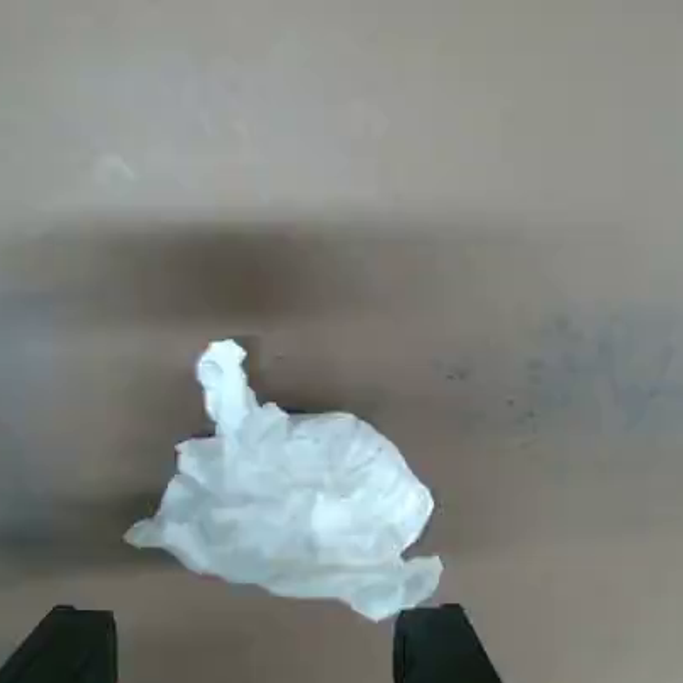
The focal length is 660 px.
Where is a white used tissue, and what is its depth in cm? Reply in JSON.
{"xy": [305, 507], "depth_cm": 20.9}
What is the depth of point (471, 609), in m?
0.253
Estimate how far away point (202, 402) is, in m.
0.218
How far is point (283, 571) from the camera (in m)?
0.209
